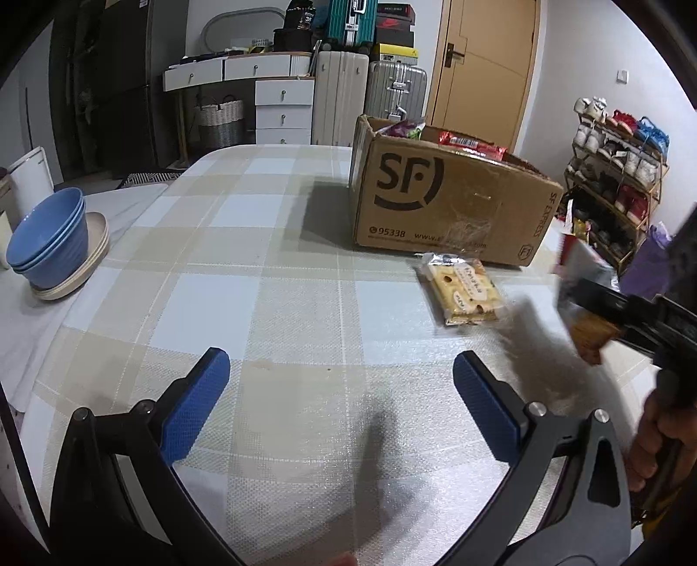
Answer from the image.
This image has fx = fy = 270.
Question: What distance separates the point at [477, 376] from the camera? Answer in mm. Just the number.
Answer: 84

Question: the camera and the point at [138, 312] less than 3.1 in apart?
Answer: No

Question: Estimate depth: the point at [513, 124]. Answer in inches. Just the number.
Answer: 73.3

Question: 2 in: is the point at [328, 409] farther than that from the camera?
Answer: Yes

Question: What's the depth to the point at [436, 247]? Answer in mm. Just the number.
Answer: 234

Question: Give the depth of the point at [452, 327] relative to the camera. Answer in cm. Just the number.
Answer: 18.8

